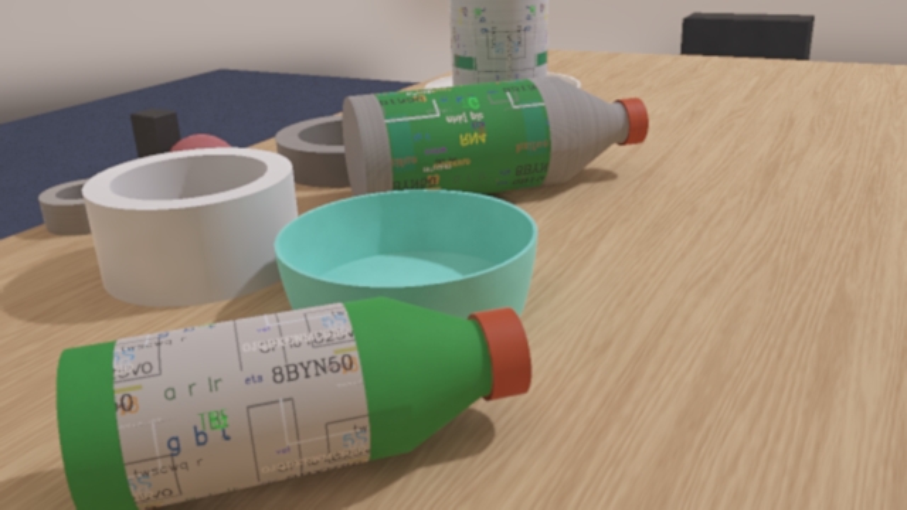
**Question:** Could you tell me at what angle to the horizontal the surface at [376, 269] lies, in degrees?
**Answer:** Approximately 0°.

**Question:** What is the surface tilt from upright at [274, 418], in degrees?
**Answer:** Approximately 17°.

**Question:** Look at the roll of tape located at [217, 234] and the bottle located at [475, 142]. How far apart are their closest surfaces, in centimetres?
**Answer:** Approximately 4.4cm.

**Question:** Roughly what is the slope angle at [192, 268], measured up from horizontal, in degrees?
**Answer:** Approximately 90°.

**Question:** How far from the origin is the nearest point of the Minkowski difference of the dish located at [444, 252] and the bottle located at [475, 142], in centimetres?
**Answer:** Approximately 4.5cm.

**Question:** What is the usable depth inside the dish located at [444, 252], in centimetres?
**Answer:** Approximately 3.1cm.

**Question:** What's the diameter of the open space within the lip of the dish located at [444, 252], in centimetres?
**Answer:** Approximately 11.2cm.

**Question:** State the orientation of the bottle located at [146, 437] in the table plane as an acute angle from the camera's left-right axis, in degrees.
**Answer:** Approximately 17°.

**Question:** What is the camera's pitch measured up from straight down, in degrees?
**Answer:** Approximately 67°.

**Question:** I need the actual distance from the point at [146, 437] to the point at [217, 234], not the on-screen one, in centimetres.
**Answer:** Approximately 16.1cm.

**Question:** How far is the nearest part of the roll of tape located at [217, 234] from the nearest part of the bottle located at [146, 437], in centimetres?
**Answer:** Approximately 10.9cm.

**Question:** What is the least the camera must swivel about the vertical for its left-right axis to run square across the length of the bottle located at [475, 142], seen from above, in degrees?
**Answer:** Approximately 74°.

